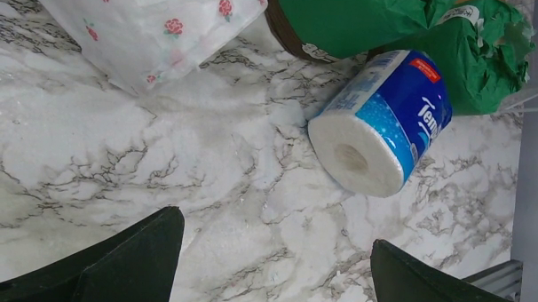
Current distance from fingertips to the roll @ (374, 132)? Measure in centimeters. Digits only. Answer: 18.9
